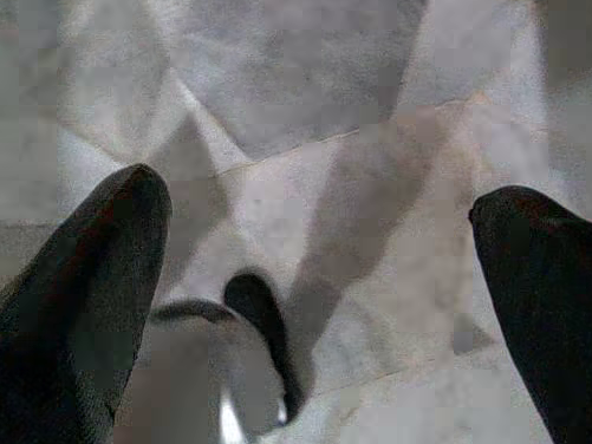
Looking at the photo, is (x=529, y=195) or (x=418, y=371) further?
(x=418, y=371)

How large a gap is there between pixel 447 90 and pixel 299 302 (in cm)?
34.4

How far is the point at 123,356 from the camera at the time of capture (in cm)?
7.9

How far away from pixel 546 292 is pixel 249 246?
1.868 feet

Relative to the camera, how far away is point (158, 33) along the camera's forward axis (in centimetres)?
63.9

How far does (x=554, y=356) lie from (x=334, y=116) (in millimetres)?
580

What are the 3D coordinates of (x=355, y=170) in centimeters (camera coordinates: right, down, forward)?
(7.8, -6.9, 63.5)

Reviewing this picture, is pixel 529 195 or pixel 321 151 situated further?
pixel 321 151

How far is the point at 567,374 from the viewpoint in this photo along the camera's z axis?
7.5 cm

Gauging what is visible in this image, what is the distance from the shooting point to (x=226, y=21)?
0.635m

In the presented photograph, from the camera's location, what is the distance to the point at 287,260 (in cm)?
63.7

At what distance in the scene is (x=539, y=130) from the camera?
0.631 meters

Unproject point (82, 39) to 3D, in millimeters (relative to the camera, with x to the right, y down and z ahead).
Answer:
(-299, -255, 644)

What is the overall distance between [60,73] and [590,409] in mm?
722

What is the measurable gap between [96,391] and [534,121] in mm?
677

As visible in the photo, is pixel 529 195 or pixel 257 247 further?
pixel 257 247

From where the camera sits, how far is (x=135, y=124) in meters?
0.641

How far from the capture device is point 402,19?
0.631m

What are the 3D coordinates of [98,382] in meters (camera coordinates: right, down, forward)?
(-0.029, 0.023, 0.070)

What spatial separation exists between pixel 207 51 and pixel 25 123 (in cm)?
27.4

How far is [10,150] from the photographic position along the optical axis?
2.124ft
